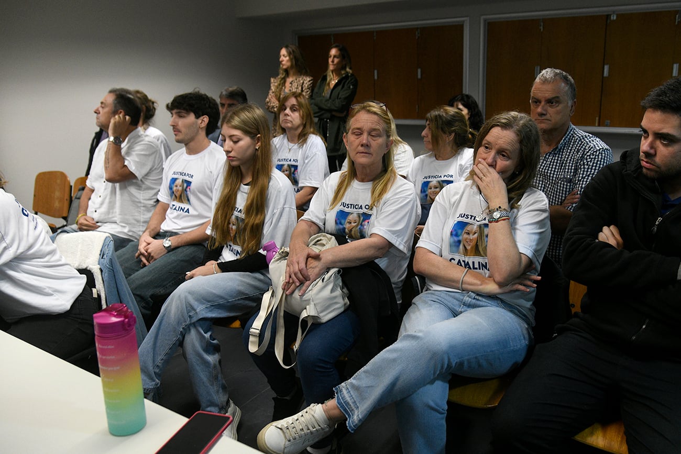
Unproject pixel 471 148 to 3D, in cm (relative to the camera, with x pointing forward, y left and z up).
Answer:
(305, -76, 45)

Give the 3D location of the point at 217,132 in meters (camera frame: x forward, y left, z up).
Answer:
(4.39, 1.03, 0.79)

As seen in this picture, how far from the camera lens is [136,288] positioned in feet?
8.26

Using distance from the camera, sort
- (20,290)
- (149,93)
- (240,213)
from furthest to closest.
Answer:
1. (149,93)
2. (240,213)
3. (20,290)

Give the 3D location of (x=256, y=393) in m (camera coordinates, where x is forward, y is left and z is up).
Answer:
(2.43, 0.39, -0.77)

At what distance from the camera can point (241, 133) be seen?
94.2 inches

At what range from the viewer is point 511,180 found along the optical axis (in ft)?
6.51

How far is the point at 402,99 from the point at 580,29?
7.03 feet

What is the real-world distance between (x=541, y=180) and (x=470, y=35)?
400cm

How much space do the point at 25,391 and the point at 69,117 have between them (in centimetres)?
503

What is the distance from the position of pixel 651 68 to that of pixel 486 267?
14.4ft

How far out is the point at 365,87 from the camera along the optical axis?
6.97 metres

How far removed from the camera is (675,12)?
4.89 meters

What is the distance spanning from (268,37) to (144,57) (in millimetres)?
2106

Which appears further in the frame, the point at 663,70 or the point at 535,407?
the point at 663,70

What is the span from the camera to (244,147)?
94.4 inches

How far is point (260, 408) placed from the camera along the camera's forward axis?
231 centimetres

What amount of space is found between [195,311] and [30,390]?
2.91ft

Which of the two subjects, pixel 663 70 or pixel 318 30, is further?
pixel 318 30

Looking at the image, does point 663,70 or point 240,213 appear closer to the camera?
point 240,213

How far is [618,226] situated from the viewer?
5.65 feet

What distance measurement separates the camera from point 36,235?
6.15 feet

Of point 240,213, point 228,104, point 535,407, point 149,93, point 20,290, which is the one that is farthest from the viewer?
point 149,93
